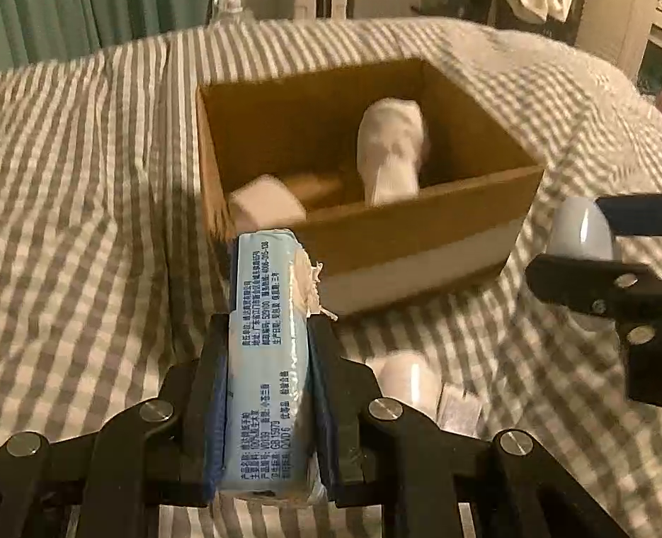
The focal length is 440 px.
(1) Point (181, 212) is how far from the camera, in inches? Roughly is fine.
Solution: About 14 in.
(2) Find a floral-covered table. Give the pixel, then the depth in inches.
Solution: I can't tell, because I don't see any floral-covered table.
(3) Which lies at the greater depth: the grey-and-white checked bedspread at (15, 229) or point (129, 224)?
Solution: The more distant is point (129, 224).
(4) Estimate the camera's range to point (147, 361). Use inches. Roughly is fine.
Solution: Approximately 9 in.
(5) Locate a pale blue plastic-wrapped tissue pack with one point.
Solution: (269, 356)
